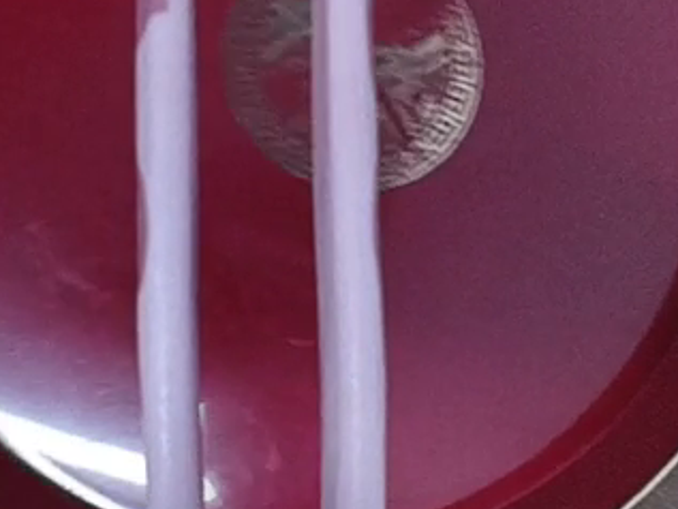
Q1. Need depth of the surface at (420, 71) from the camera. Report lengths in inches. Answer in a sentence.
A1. The distance between the lens and the surface at (420, 71) is 7.5in.

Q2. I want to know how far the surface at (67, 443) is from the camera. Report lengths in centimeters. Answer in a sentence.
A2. Relative to the camera, the surface at (67, 443) sits at a depth of 17.7cm.

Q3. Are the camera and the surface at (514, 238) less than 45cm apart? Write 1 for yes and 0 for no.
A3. 1

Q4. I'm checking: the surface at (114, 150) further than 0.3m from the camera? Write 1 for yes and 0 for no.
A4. 0

